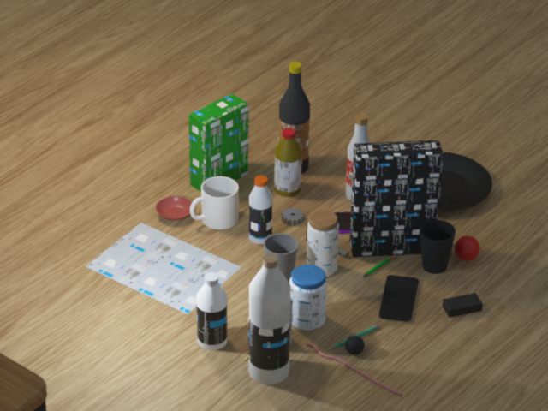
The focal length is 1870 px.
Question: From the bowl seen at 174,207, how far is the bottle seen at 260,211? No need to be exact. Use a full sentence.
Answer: The distance separating the bowl seen at 174,207 and the bottle seen at 260,211 is roughly 0.3 meters.

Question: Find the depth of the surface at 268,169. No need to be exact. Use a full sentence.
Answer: The surface at 268,169 appears at a camera distance of 4.7 meters.

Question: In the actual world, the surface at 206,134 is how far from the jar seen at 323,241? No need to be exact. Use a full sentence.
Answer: Taking depth into account, the surface at 206,134 and the jar seen at 323,241 are 0.4 meters apart.

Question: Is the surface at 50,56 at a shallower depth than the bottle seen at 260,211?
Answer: no

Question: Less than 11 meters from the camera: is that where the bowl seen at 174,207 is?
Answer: yes

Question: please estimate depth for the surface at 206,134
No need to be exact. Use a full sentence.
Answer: Along the camera's viewing axis, the surface at 206,134 is 4.5 meters out.

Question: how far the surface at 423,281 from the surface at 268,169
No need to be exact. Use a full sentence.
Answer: From the surface at 423,281 to the surface at 268,169 it is 0.6 meters.

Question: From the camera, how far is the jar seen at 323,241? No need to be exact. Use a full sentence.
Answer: From the lens, the jar seen at 323,241 is about 4.3 meters away.

